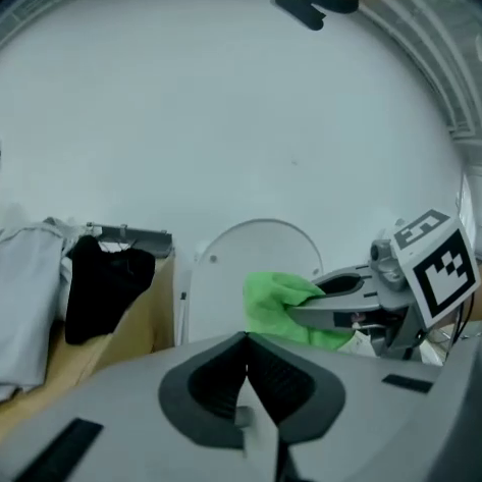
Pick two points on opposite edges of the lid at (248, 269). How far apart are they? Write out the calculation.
Physical size ≈ 36.0 cm
Edge pixels: (184, 319), (302, 229)
Size in the image = sqrt((302 - 184)^2 + (319 - 229)^2) = 148 px
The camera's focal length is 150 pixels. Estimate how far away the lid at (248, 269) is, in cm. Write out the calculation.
Depth = focal length * physical size / size in the image = 150 * 36.0 / 148 = 36.5 cm
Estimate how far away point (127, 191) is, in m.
0.450
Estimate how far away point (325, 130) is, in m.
0.480
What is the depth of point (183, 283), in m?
0.579
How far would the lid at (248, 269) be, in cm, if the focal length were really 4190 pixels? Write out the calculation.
Depth = focal length * physical size / size in the image = 4190 * 36.0 / 148 = 1019.2 cm
